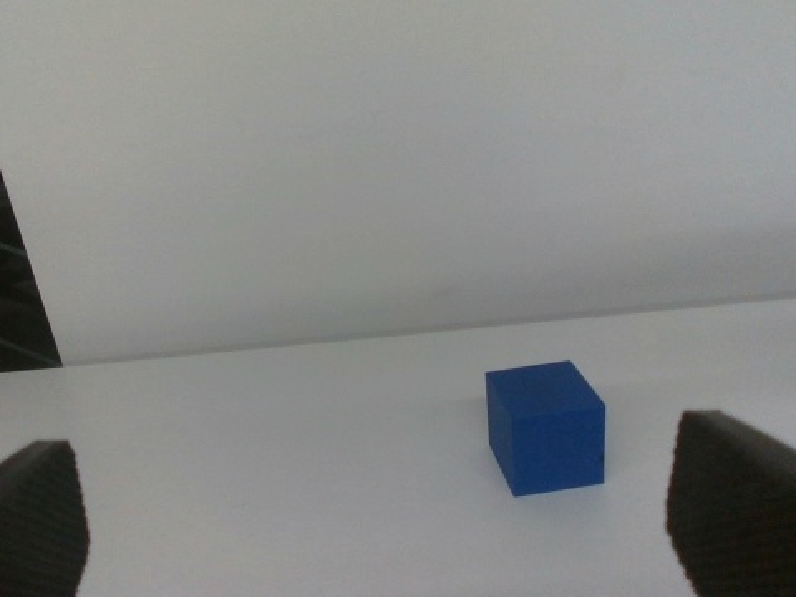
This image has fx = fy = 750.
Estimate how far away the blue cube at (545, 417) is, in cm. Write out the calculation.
Physical size ≈ 6.9 cm
Endpoints: (538, 364), (556, 489)
Size in the image = √((556 - 538)² + (489 - 364)²) = 126 px
Distance = focal length · physical size / size in the image = 750 · 6.9 / 126 = 41.1 cm
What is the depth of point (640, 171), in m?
0.58
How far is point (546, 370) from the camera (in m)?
0.43
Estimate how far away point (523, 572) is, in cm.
35.7
